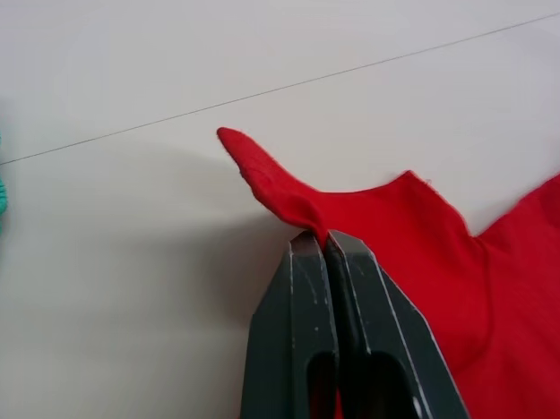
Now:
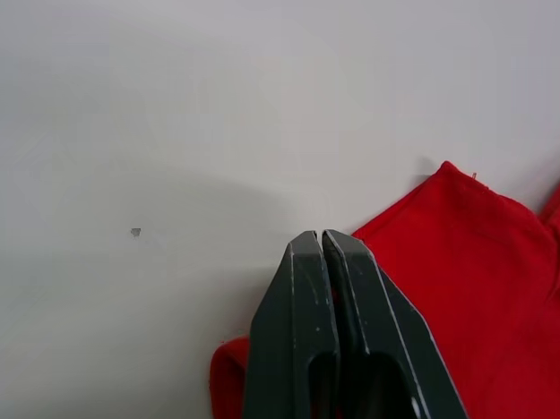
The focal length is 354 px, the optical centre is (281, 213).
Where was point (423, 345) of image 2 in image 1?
on the gripper
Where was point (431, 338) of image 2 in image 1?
on the gripper
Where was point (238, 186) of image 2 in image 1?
hidden
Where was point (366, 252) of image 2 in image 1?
on the gripper
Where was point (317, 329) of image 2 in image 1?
on the gripper
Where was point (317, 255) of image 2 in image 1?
on the gripper
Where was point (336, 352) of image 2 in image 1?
on the gripper
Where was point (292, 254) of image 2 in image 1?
on the gripper
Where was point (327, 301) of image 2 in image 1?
on the gripper
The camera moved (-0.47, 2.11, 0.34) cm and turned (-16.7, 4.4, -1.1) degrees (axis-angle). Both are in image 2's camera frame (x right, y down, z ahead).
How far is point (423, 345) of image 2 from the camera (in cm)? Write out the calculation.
Match in image 1: it moves with the camera, so can't triangulate
Estimated depth ~ 5.8 cm
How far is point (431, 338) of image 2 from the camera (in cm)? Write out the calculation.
Match in image 1: it moves with the camera, so can't triangulate
Estimated depth ~ 6.0 cm
